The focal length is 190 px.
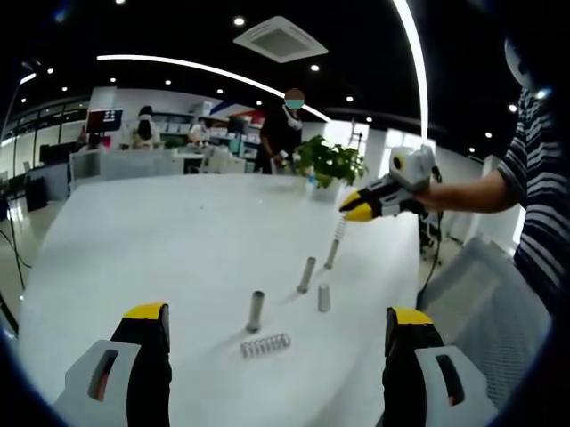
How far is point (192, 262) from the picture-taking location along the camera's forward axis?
285 millimetres

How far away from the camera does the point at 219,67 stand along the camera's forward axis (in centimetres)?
300.1

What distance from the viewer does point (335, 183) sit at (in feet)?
3.039

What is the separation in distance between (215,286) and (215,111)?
547.9 centimetres

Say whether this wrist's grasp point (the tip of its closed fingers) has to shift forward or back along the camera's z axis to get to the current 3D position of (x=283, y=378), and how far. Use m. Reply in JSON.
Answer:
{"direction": "forward", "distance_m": 0.020}

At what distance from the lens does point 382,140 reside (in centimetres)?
414.1

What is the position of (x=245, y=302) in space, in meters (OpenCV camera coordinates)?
(-0.049, 0.109, 0.231)

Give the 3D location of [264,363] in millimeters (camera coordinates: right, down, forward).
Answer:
(-18, 144, 150)

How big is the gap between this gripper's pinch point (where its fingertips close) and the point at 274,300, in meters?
0.141

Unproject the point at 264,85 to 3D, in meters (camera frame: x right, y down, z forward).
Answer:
(-0.434, -3.316, 3.772)

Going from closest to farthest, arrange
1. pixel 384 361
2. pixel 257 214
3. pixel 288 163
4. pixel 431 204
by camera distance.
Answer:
pixel 384 361, pixel 431 204, pixel 257 214, pixel 288 163

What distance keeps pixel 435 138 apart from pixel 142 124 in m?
5.742

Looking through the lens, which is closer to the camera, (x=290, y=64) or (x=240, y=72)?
(x=290, y=64)

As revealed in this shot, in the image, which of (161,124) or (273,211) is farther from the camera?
(161,124)

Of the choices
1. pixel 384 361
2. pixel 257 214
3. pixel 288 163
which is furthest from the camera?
pixel 288 163

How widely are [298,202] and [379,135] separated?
471.6 cm

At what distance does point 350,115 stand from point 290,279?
542.7 cm

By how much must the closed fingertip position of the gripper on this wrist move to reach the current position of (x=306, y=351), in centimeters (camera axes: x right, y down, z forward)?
(2.3, 8.6, 5.5)

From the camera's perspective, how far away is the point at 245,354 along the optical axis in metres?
0.156

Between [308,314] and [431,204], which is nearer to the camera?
[308,314]

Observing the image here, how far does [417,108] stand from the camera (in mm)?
2873

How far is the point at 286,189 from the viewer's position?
1.035 metres

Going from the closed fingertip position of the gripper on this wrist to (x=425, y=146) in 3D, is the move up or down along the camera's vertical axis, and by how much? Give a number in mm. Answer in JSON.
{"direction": "up", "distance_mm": 183}

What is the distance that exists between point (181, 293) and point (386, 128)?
5386mm

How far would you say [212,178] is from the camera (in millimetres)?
1031

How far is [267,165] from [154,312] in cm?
171.6

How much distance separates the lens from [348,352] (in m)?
0.171
